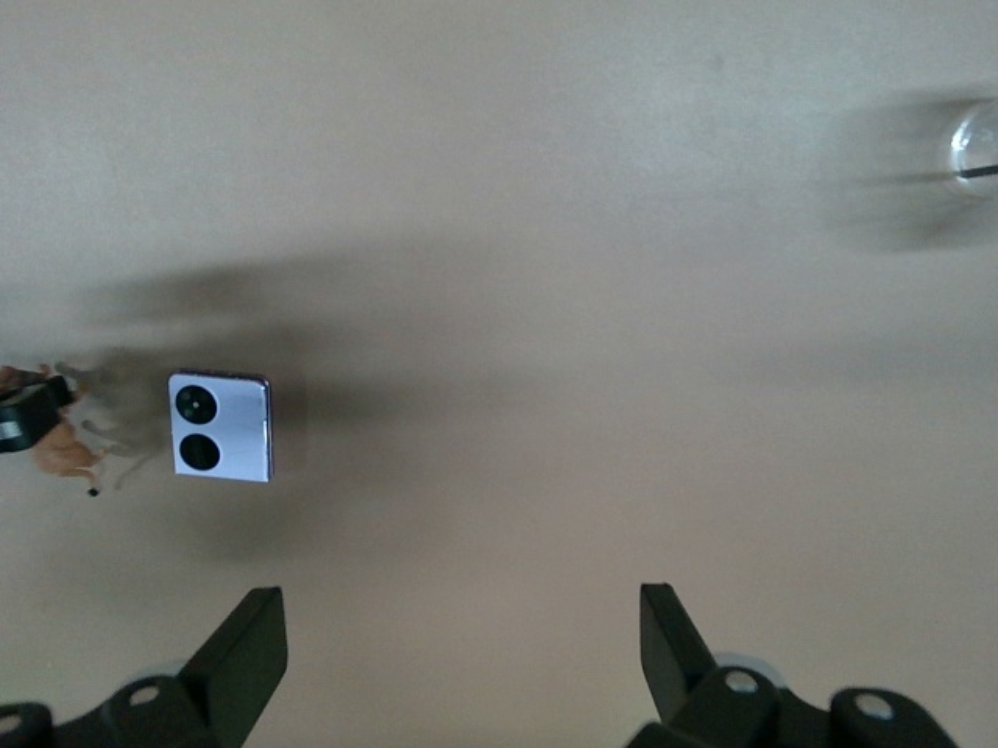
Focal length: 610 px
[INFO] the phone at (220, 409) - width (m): 0.077
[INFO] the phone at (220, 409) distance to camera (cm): 45.6
